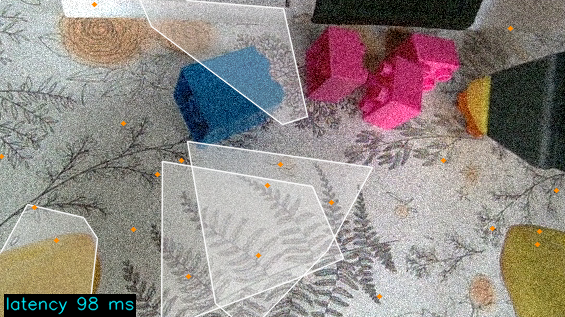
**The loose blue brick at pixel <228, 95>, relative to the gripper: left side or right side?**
left

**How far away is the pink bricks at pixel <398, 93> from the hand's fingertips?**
~146 mm

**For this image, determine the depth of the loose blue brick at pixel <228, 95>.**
~185 mm

